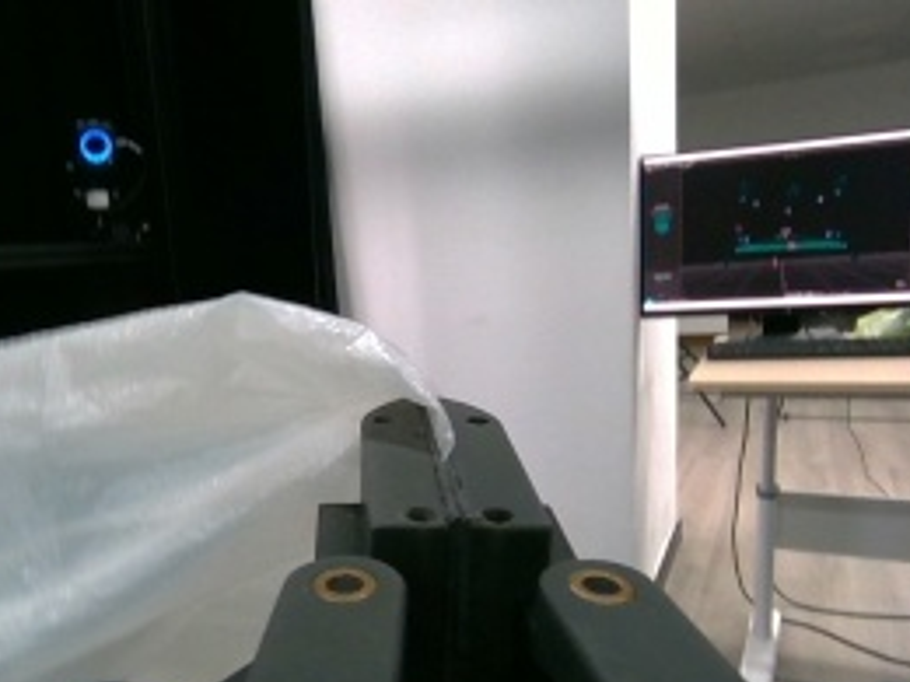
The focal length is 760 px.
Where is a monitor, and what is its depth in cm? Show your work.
Location: (810, 222)
Edges: (799, 140), (806, 304)
Size in the image = √((806 − 799)² + (304 − 140)²) = 164 px
Physical size ≈ 33.8 cm
Depth = focal length × physical size ÷ size in the image = 760 × 33.8 ÷ 164 = 156.6 cm
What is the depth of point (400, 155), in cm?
180.6
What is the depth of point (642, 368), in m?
1.80
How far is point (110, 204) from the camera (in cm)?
146.5
